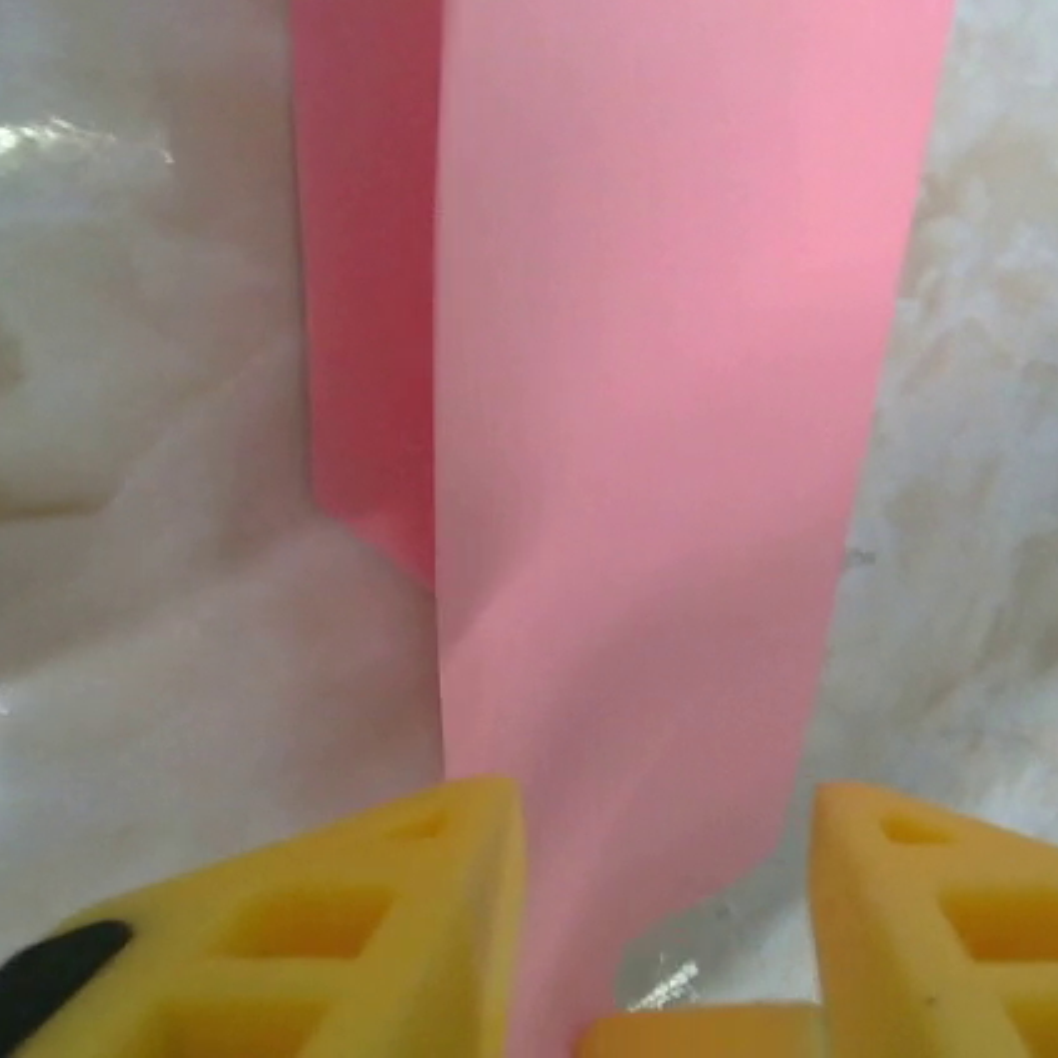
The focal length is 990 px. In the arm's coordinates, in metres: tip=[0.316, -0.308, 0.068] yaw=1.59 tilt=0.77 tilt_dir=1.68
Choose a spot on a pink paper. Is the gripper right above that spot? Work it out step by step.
Pink paper: at (651, 431)
Going straight down, the gripper lands at: (389, 617)
Error right in the image ≈ 0.043 m
Error up in the image ≈ 0.017 m
Image right, in the arm's axes = (cos(yaw), sin(yaw)) = (cos(1.59), sin(1.59)) = (-0.019, 1.000)
Image up, in the arm's axes = (-sin(yaw), cos(yaw)) = (-1.000, -0.019)
Move = error right * image right + error up * image up = 0.043 * (-0.019, 1.000) + 0.017 * (-1.000, -0.019) = (-0.018, 0.043) m
Target = tip + move = (0.316, -0.308) + (-0.018, 0.043) = (0.298, -0.265) m
Length of the move = sqrt((-0.018)^2 + 0.043^2) = 0.047 m
Lined up (within 0.02 m)? 0.047 >= 0.02, so no
